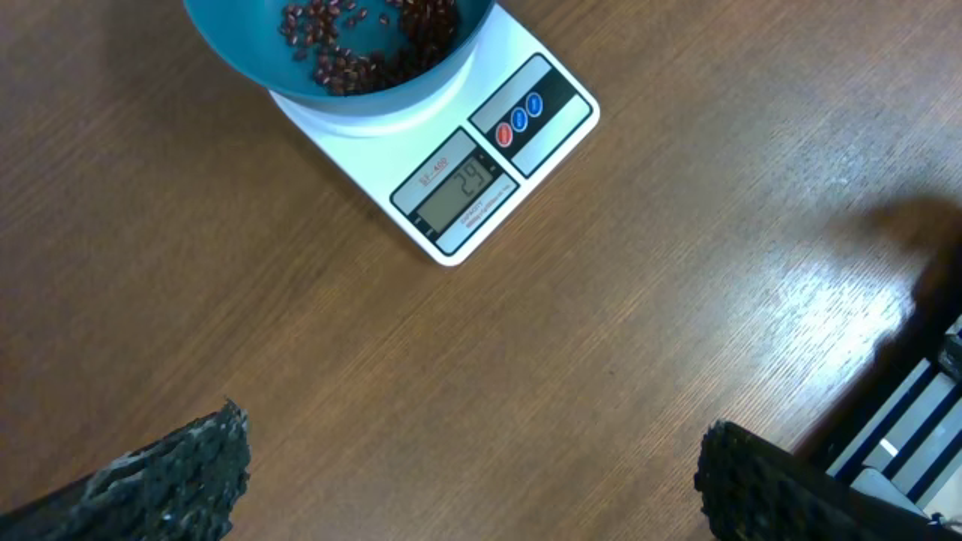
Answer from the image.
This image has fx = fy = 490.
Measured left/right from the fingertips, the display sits 0.8 centimeters to the left.
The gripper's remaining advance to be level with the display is 24.2 centimeters.
